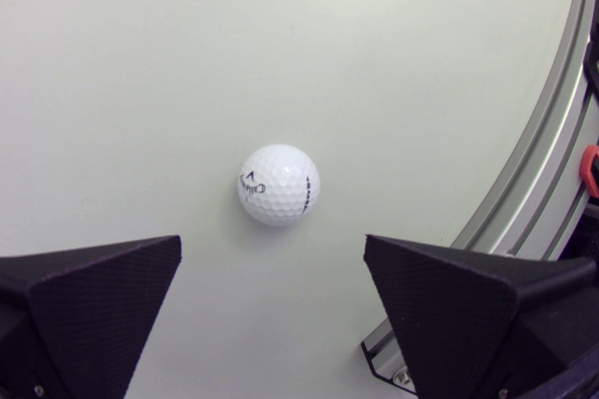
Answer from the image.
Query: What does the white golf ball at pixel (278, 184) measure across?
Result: approximately 4.2 cm
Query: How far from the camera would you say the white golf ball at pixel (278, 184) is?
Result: approximately 14.3 cm
